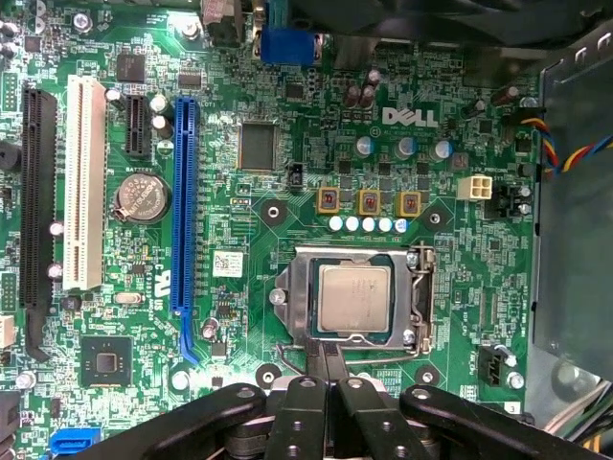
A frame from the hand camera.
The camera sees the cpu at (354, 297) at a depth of 0.170 metres.
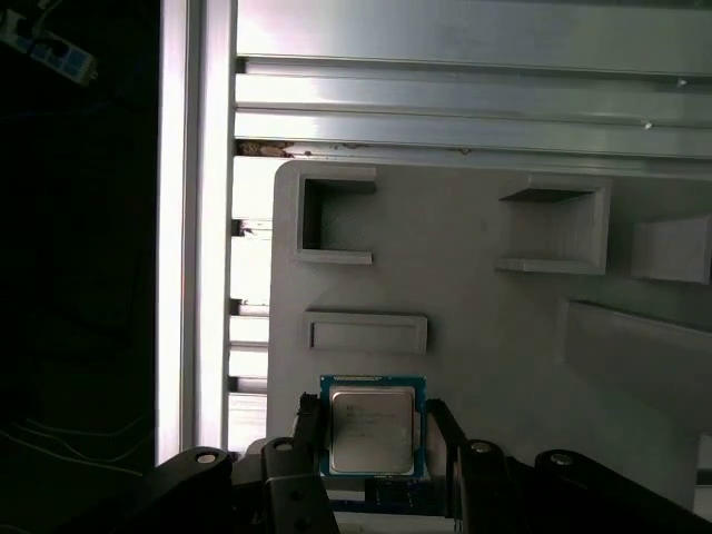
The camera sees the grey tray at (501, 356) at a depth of 0.216 metres.
